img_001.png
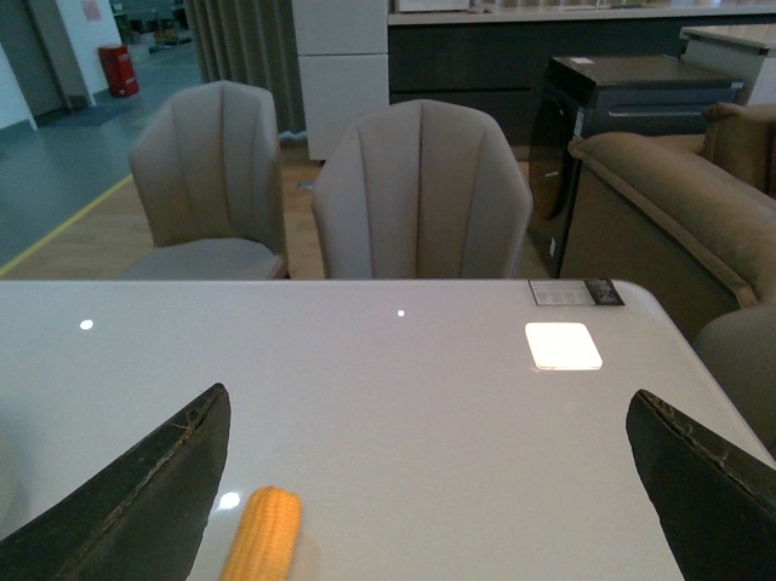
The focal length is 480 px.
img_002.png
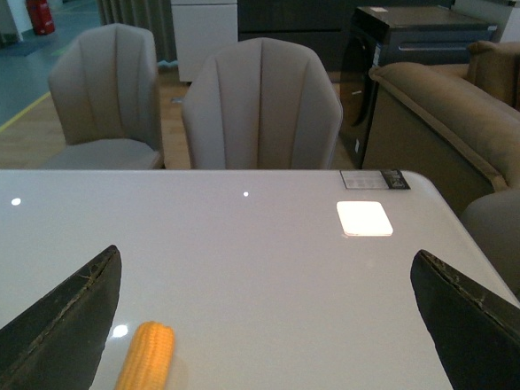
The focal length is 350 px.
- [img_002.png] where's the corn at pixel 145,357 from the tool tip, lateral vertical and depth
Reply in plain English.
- Using the gripper's own axes, the move from the fingertips to the corn at pixel 145,357 is 4.2in left, 11.2in down and 6.1in forward.
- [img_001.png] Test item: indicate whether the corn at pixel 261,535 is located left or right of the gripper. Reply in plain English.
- The corn at pixel 261,535 is positioned to the gripper's left.
